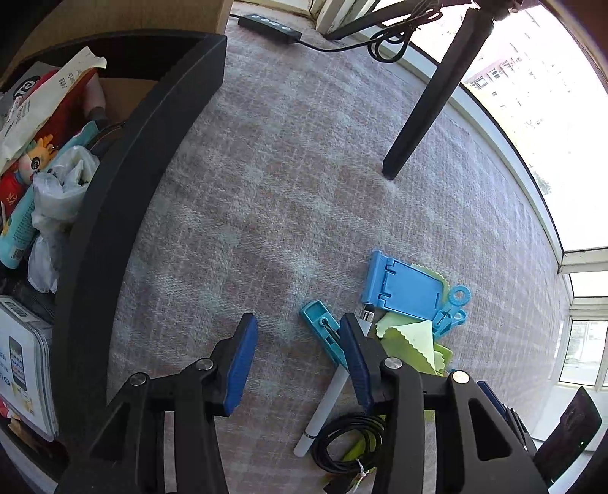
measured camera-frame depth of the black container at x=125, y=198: 8.6 cm
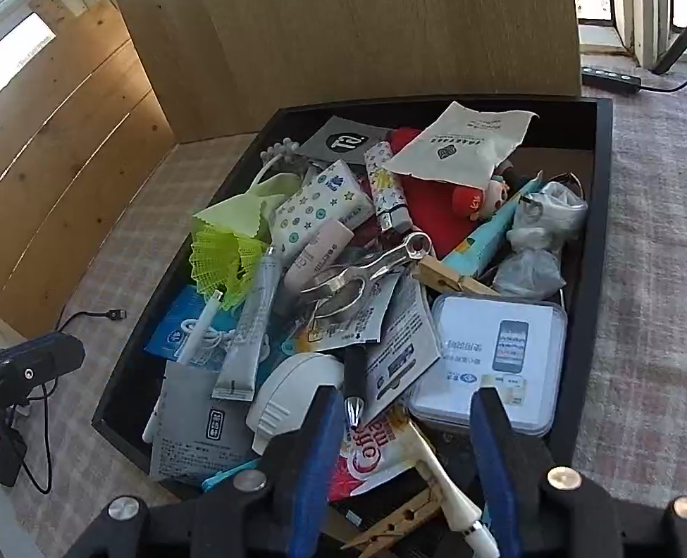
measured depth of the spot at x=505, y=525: 6.8 cm
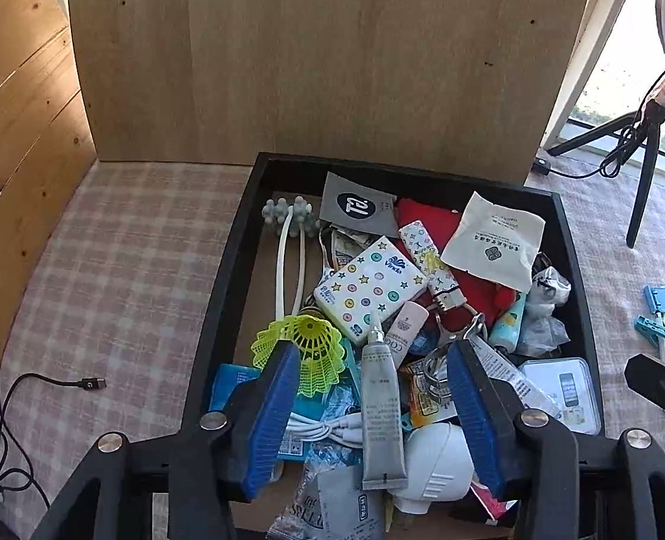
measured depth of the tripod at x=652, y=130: 28.6 cm
